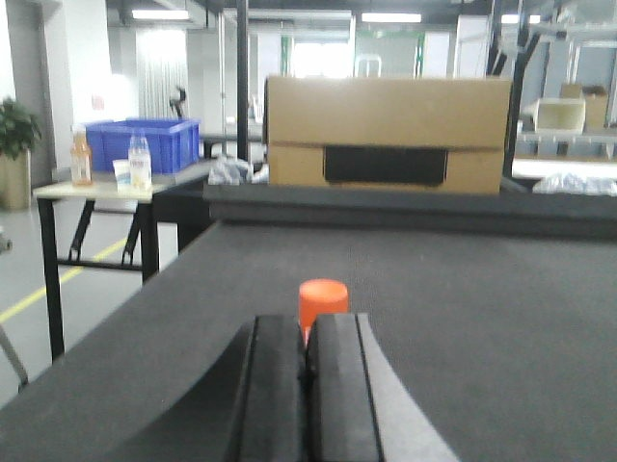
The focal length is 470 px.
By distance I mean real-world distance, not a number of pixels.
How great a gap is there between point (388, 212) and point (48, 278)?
3.804 feet

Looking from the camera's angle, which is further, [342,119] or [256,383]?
[342,119]

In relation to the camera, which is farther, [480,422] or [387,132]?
[387,132]

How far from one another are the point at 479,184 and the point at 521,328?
0.448m

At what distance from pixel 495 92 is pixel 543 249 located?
0.300 m

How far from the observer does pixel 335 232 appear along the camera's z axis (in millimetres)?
911

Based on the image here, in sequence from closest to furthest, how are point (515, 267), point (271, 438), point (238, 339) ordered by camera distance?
point (271, 438) → point (238, 339) → point (515, 267)

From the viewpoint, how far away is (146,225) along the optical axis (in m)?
1.391

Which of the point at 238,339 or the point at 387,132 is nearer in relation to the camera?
the point at 238,339

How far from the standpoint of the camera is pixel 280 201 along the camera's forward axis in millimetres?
936

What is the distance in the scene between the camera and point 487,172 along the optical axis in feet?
3.053

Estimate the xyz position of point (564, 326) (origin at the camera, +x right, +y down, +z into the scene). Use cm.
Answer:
(30.4, 13.2, 55.0)

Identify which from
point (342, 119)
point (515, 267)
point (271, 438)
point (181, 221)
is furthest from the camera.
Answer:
point (181, 221)

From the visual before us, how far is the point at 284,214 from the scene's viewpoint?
94.7 centimetres

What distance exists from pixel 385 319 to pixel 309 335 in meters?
0.474

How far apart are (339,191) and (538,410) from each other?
573 millimetres

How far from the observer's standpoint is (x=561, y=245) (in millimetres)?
853

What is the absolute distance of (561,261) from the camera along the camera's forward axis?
77.6 centimetres

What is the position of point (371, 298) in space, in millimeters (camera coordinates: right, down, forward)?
(94, 113, 613)

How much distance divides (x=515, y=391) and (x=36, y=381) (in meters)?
0.433

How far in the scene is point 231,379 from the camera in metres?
0.086

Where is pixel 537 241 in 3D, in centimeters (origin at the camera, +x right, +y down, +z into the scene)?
(43.7, 5.4, 87.6)

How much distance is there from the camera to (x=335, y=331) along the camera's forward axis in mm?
101
